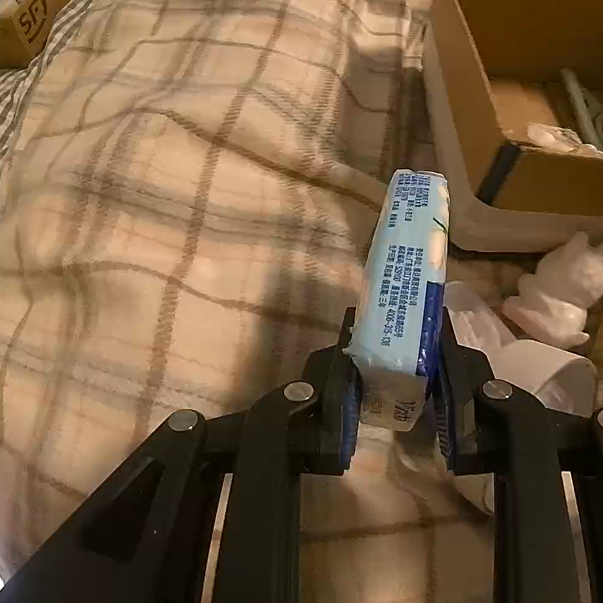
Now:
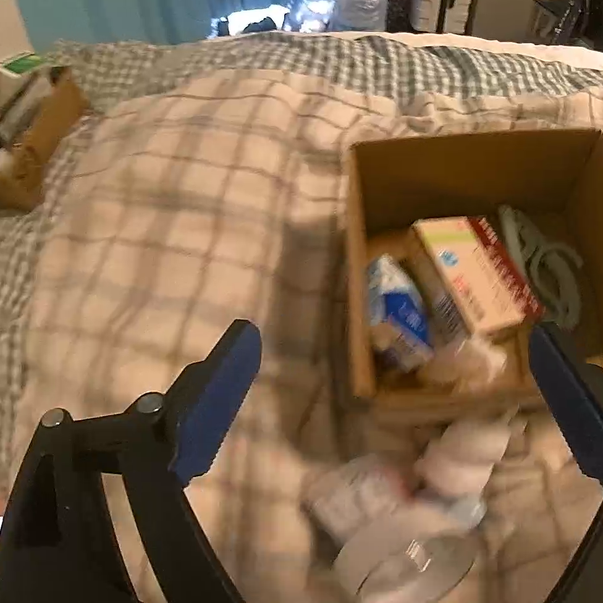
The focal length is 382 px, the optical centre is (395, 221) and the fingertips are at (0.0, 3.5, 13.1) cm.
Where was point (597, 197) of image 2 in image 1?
out of view
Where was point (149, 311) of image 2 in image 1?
[188, 94]
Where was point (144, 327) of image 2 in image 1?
[179, 105]
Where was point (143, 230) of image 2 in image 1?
[184, 30]
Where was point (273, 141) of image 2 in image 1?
out of view
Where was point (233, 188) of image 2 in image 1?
[298, 0]
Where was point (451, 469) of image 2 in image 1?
[555, 303]
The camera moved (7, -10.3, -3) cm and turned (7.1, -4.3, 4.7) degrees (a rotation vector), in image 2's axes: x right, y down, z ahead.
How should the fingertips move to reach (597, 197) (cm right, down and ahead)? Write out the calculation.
Same point in image 1: out of view, so can't triangulate
Depth by eye ≈ 30.6 cm
Right of the camera ≈ 18.0 cm
Down from the camera ≈ -2.1 cm
Offset = (right, down, depth) − fingertips = (18.0, -2.1, 30.6) − (0.0, 3.5, 13.1) = (18.0, -5.6, 17.5) cm
Between the fingers? no
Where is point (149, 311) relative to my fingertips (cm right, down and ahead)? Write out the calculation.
Same point in image 1: (188, 94)
Lens distortion: too large to triangulate
Depth by eye ≈ 22.5 cm
Right of the camera ≈ -17.4 cm
Down from the camera ≈ 6.4 cm
Offset = (right, down, depth) − fingertips = (-17.4, 6.4, 22.5) − (0.0, 3.5, 13.1) = (-17.4, 2.9, 9.4) cm
Between the fingers? no
